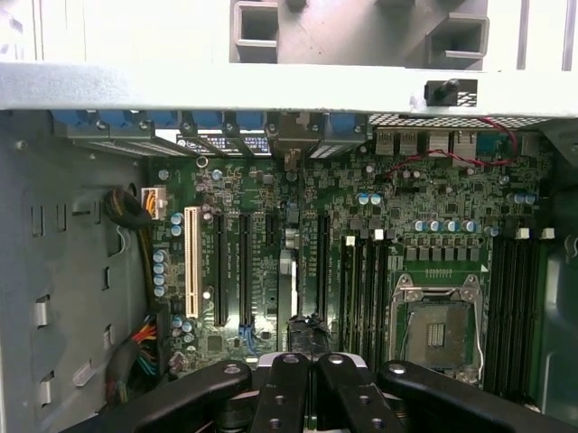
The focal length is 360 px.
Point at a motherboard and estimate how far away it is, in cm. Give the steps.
Location: (368, 241)
Endpoints: (155, 250), (491, 258)
Span in the image = √((491 − 155)² + (258 − 250)²) = 336 px
True span ≈ 27.2 cm
Depth = focal length × true span / span in the image = 360 × 27.2 / 336 = 29.1 cm
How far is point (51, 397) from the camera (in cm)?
17.0
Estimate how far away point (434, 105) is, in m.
0.131
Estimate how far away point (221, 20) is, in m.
0.288
